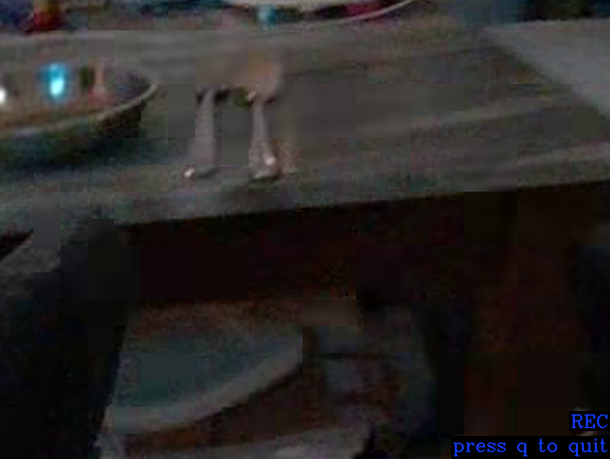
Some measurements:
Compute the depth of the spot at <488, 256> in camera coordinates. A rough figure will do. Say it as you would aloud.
Three hundred seventy-nine millimetres
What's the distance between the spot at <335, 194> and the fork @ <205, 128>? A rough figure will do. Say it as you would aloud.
One hundred eleven millimetres
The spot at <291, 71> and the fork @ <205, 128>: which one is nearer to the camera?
The fork @ <205, 128>
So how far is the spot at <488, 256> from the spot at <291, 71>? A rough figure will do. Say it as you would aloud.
Two hundred forty-three millimetres
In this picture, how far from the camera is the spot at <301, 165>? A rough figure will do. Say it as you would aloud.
Three hundred seventy-six millimetres
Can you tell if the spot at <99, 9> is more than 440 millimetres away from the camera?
Yes
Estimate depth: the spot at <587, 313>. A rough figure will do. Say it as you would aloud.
One hundred millimetres
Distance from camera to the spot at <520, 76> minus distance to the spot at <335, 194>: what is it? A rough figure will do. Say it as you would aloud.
One hundred thirty-eight millimetres
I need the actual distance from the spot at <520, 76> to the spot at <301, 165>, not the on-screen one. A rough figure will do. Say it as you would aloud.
Two hundred fourteen millimetres
